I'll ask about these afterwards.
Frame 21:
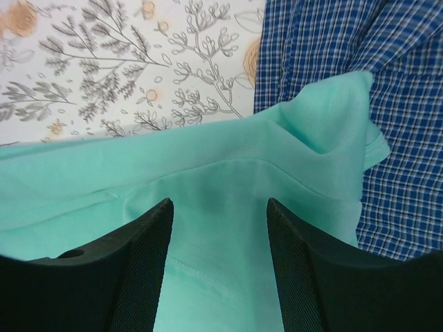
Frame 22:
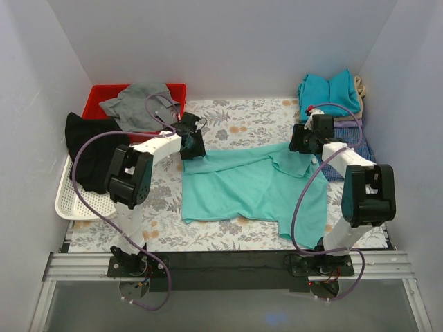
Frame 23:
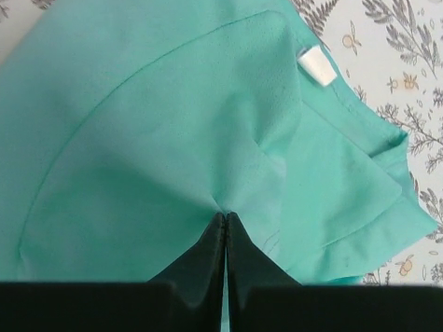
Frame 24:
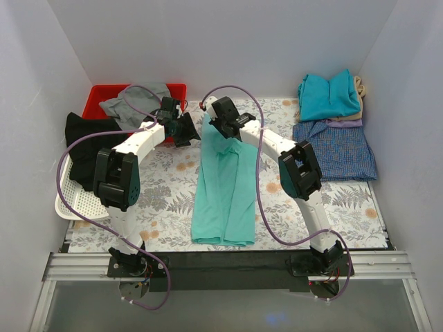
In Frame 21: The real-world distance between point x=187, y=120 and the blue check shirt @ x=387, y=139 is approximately 14.3 centimeters.
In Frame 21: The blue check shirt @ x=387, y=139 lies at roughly 17.5 centimeters from the camera.
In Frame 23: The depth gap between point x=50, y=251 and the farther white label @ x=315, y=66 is 7.3 centimeters.
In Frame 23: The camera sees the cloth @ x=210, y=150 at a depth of 16.1 centimeters.
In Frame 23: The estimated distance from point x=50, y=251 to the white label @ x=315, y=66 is 18.6 centimeters.
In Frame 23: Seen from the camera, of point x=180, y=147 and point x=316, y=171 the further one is point x=316, y=171.
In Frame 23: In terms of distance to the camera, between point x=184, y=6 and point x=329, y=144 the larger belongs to point x=329, y=144.
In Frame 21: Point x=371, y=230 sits 17.2 centimeters from the camera.
